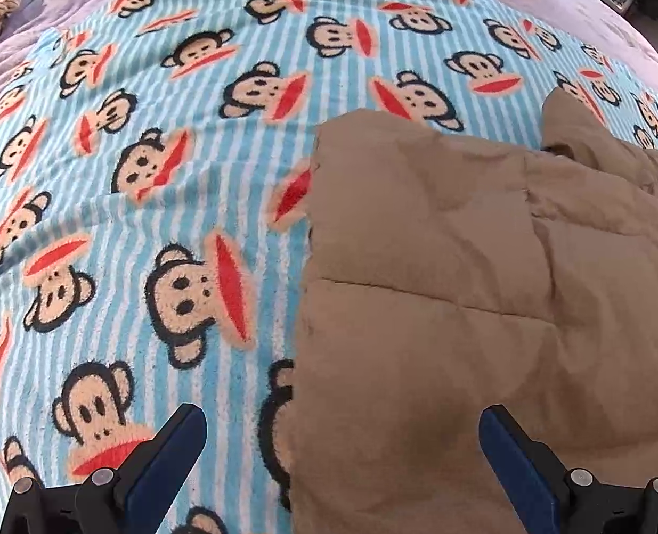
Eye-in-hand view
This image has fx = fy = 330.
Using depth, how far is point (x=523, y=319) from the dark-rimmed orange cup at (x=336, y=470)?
No dark-rimmed orange cup visible
tan quilted jacket visible? (yes/no)
Yes
For this image, is point (x=275, y=251) less than 40 cm away from the camera? (yes/no)
Yes
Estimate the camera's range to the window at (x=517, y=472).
Window not visible
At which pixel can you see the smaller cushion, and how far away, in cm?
Can't see any smaller cushion
Point to a monkey-print striped blanket.
(x=124, y=214)
